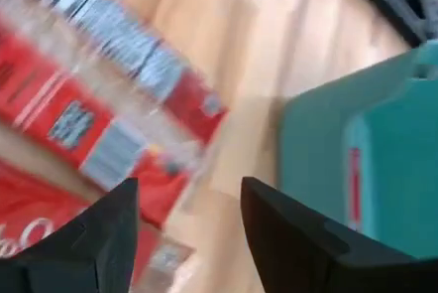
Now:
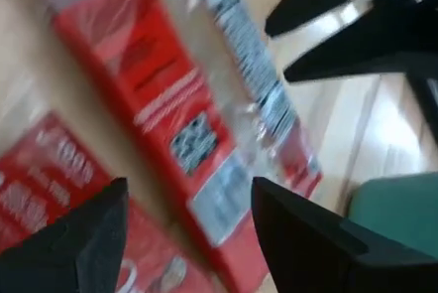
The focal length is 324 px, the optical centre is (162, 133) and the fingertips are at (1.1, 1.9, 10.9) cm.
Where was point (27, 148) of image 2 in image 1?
out of view
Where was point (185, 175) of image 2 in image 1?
[71, 149]
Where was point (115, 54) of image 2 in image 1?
out of view
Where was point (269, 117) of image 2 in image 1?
[149, 75]
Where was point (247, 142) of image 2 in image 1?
[125, 110]
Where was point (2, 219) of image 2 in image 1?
out of view
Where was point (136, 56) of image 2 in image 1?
[1, 78]
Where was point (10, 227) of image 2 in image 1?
out of view
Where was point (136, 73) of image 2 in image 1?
[5, 90]
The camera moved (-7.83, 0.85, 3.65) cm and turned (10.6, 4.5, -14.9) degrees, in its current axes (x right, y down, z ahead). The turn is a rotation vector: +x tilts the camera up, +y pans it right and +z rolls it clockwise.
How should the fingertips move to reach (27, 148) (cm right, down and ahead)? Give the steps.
In image 1: out of view, so can't triangulate
Depth ≈ 10.4 cm
Right of the camera = (x − centre x) × depth ÷ focal length = (27 − 162) × 10.4 ÷ 324 = -4.3 cm
Down from the camera = (y − centre y) × depth ÷ focal length = (148 − 133) × 10.4 ÷ 324 = 0.5 cm
Offset = (right, down, depth) − fingertips = (-4.3, 0.5, 10.4) − (1.1, 1.9, 10.9) = (-5.4, -1.4, -0.5) cm
Between the fingers? no
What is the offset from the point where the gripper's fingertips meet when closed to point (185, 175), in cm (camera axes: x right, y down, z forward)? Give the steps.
In image 1: (71, 149)
Lens distortion: small
Corrected for the turn = (71, 149) rotated by (-10.6, -4.5, 14.9) degrees = (32, 182)
Disparity in x = 32 − 185 = -153 px
Pixels from centre = 32 − 162 = -130 px
Depth = (focal length × move right − pixels from centre × move ahead) ÷ disparity = (324 × (-7.83) − (-130) × 3.65) ÷ (-153) = (-2536.92 − (-474.5)) ÷ (-153) = -2062.42 ÷ (-153) = 13.5 cm
Right of the camera = (x − centre x) × depth ÷ focal length = (185 − 162) × 13.5 ÷ 324 = 1.0 cm
Down from the camera = (y − centre y) × depth ÷ focal length = (175 − 133) × 13.5 ÷ 324 = 1.8 cm
Offset = (right, down, depth) − fingertips = (1.0, 1.8, 13.5) − (1.1, 1.9, 10.9) = (-0.1, -0.1, 2.6) cm
Between the fingers? no
